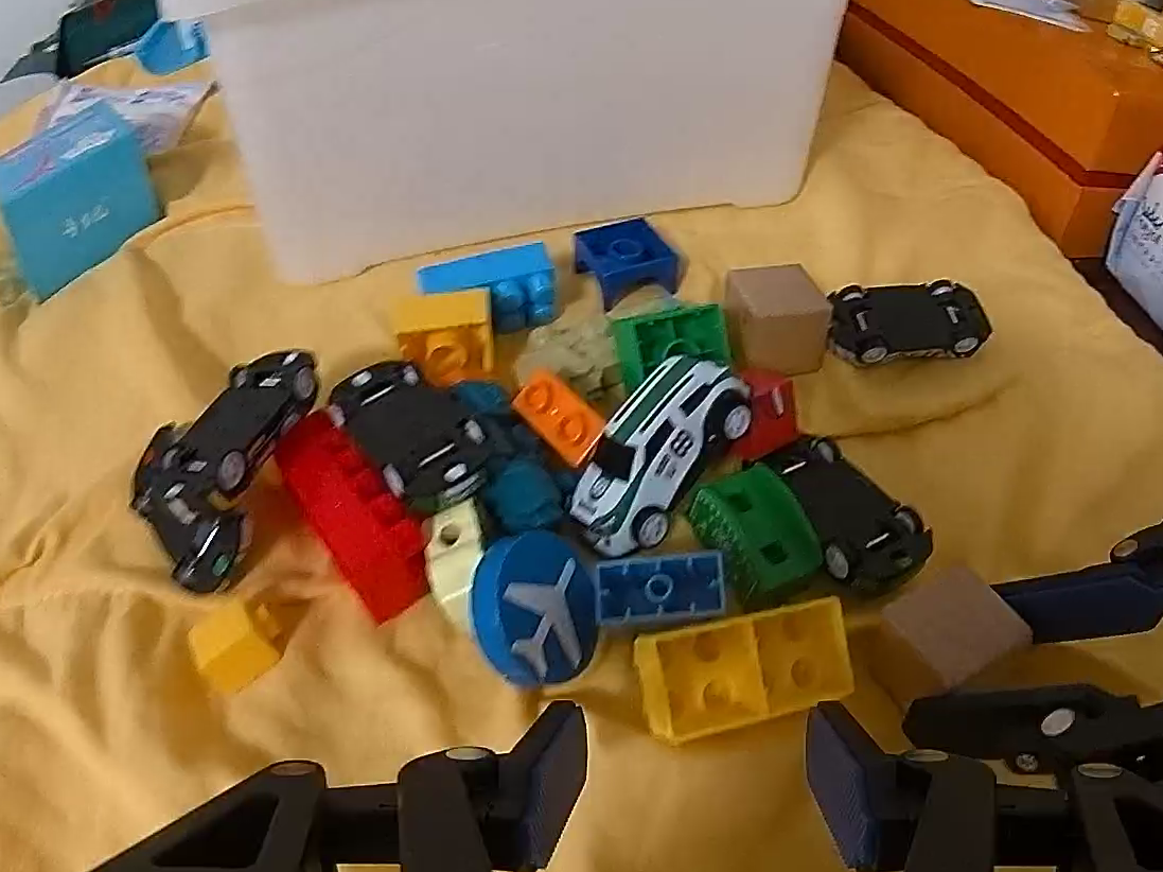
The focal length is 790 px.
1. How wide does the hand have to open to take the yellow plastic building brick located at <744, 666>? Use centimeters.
2.5
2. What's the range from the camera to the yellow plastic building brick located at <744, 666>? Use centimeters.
18.0
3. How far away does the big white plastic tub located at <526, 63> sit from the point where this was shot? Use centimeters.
23.6
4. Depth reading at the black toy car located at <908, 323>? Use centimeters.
26.8
